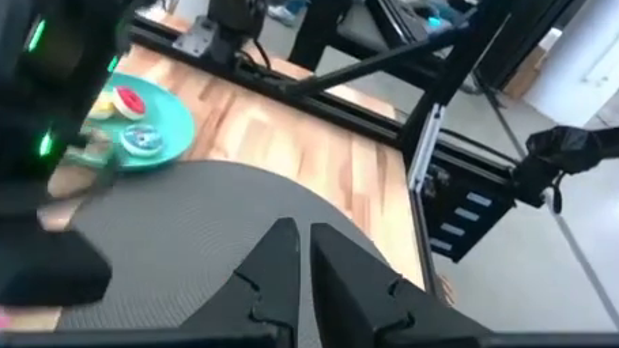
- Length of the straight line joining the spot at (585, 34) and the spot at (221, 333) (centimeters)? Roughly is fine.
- ~433cm
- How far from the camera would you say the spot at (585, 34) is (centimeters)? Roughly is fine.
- ~362cm
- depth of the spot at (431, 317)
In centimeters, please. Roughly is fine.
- ~6cm
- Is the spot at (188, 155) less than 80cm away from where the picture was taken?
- yes
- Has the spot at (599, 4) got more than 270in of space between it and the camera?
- no
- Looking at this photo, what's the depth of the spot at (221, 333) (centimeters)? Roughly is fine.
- ~4cm
